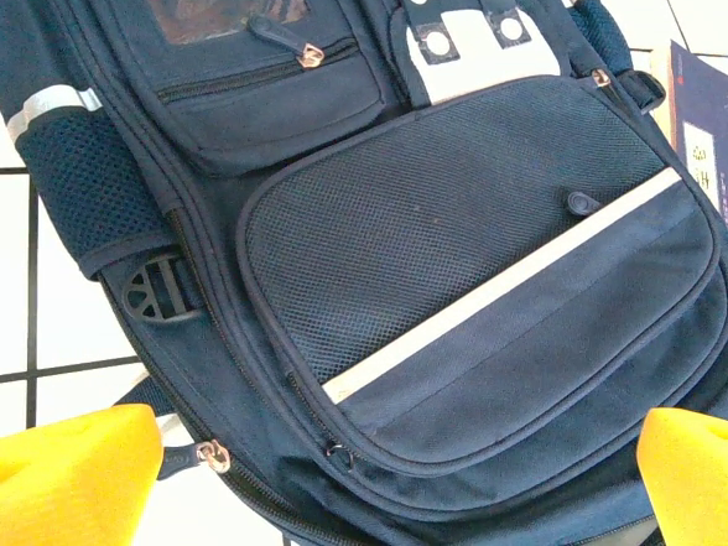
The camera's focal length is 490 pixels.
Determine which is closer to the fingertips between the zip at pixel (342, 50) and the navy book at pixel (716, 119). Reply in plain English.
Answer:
The zip is closer.
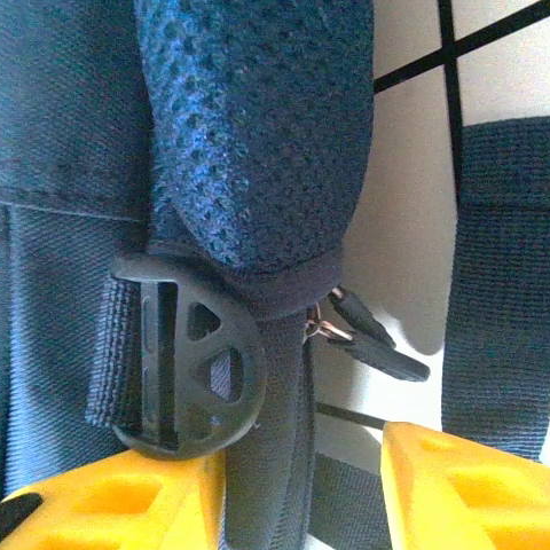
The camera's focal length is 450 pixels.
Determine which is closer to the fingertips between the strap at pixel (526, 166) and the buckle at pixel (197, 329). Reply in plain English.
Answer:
The buckle is closer.
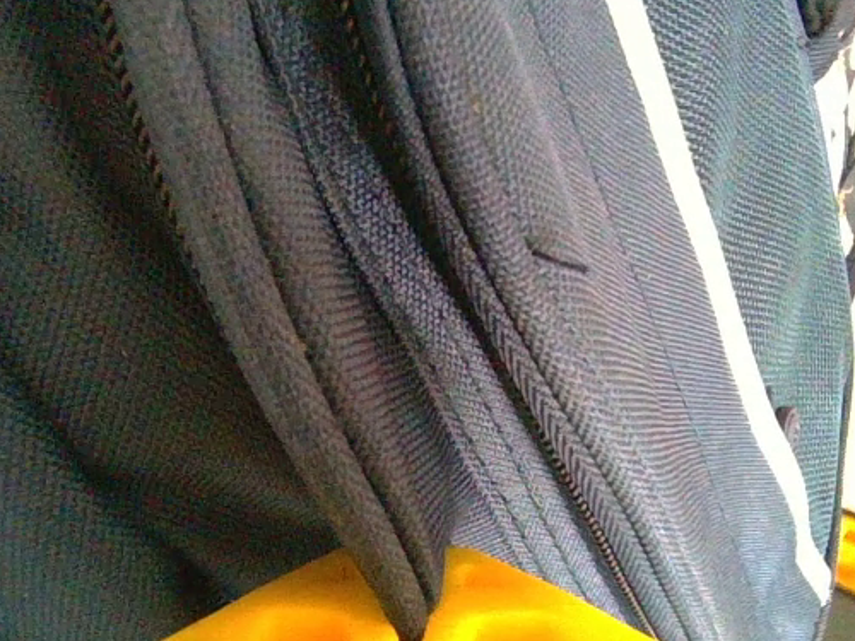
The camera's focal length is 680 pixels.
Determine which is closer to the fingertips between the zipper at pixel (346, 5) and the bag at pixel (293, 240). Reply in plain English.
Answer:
The bag is closer.
